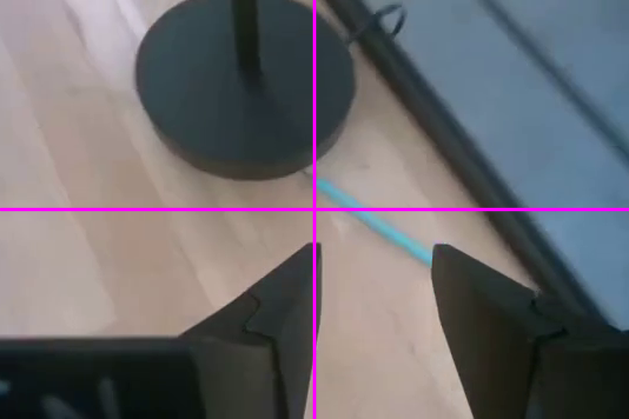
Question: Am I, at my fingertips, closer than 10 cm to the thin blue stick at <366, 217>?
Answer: no

